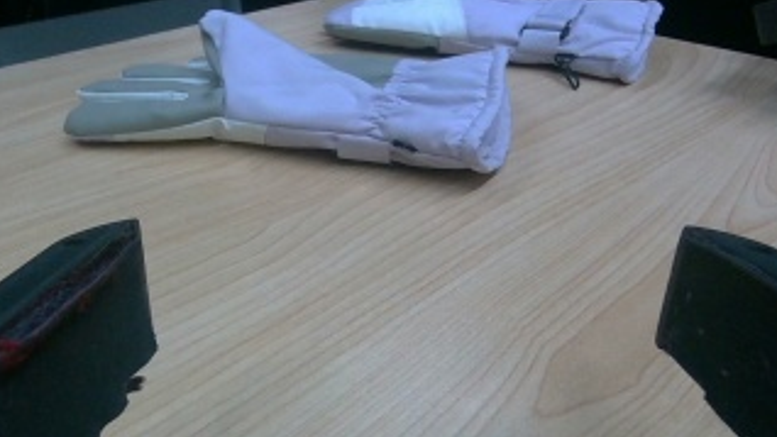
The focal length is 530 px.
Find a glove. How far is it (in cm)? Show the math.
Pixel: (580, 35)
Edge pixels: (325, 26), (647, 45)
Span in the image = √((647 − 325)² + (45 − 26)²) = 323 px
True span ≈ 23.4 cm
Depth = focal length × true span / span in the image = 530 × 23.4 / 323 = 38.4 cm
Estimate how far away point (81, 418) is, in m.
0.069
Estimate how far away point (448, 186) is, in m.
0.251
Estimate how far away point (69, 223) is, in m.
0.237
